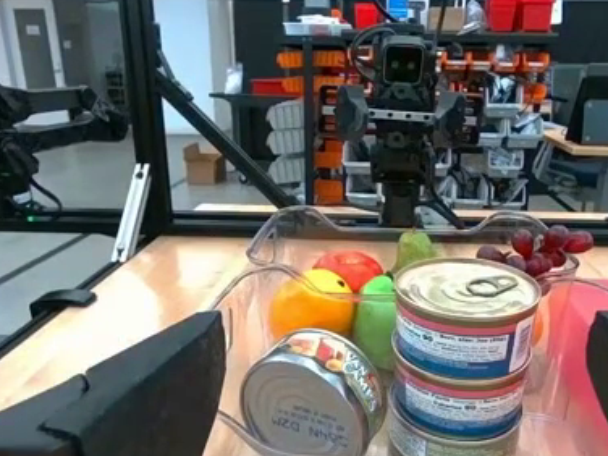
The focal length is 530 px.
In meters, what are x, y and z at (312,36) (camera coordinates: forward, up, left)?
(2.478, 0.894, -0.049)

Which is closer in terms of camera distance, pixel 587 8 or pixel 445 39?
pixel 445 39

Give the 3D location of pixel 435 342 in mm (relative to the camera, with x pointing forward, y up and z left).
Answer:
(292, -65, -75)

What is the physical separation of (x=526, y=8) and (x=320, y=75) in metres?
0.969

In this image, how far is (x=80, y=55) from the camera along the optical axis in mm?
4878

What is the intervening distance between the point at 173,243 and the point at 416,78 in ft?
1.317

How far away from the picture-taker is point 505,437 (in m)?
0.307

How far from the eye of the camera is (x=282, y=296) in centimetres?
42.6

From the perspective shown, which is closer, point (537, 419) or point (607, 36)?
point (537, 419)

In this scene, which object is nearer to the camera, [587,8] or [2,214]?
[2,214]

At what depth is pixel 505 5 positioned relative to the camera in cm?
209.8

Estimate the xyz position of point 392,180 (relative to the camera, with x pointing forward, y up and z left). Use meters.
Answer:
(0.732, 0.067, -0.125)

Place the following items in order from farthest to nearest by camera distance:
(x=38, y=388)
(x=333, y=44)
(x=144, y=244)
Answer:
(x=333, y=44) > (x=144, y=244) > (x=38, y=388)

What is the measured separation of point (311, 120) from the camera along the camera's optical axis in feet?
8.669

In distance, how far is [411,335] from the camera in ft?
0.997

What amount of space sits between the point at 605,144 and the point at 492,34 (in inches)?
25.80

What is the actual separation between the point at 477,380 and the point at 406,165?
457mm

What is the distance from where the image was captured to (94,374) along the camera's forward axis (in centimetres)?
7.8

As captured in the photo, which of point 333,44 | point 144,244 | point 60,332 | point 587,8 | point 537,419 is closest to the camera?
point 537,419

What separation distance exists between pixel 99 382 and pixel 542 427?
1.208 ft

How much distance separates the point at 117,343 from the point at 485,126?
2.020 m

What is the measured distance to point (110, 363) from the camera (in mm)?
82

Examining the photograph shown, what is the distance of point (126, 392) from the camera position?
0.072m
